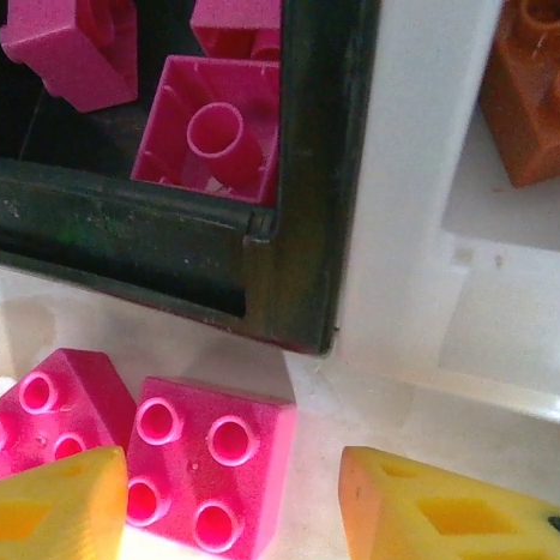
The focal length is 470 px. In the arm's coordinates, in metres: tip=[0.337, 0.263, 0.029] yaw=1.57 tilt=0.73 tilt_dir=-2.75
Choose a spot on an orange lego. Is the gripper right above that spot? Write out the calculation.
Orange lego: at (547, 98)
Where the gripper would land: (234, 471)
Error right in the image ≈ 0.062 m
Error up in the image ≈ 0.067 m
Image right, in the arm's axes = (cos(yaw), sin(yaw)) = (cos(1.57), sin(1.57)) = (0.001, 1.000)
Image up, in the arm's axes = (-sin(yaw), cos(yaw)) = (-1.000, 0.001)
Move = error right × image right + error up × image up = 0.062 × (0.001, 1.000) + 0.067 × (-1.000, 0.001) = (-0.067, 0.062) m
Target = tip + move = (0.337, 0.263) + (-0.067, 0.062) = (0.270, 0.325) m
Distance to move = √((-0.067)² + 0.062²) = 0.091 m
Lined up (within 0.02 m)? 0.091 ≥ 0.02, so no
